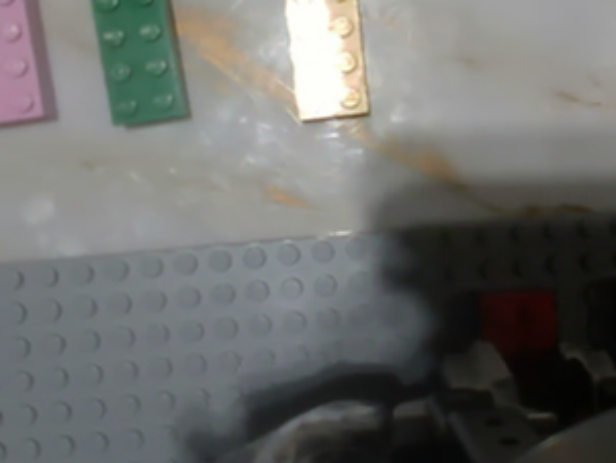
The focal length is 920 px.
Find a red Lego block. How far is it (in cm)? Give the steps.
Location: (520, 316)
Opposite edges: (482, 325), (556, 321)
Span in pixels = √((556 − 482)² + (325 − 321)²) = 74 px
Actual span ≈ 1.7 cm
Distance = focal length × actual span / span in pixels = 920 × 1.7 / 74 = 21.1 cm
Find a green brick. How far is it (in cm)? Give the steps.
Location: (129, 3)
Opposite edges: (100, 58), (177, 45)
Span in pixels = √((177 − 100)² + (58 − 45)²) = 78 px
Actual span ≈ 1.7 cm
Distance = focal length × actual span / span in pixels = 920 × 1.7 / 78 = 20.1 cm
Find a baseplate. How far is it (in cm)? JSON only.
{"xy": [3, 394], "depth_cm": 21.7}
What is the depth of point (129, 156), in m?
0.219
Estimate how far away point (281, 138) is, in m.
0.220
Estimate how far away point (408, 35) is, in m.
0.219
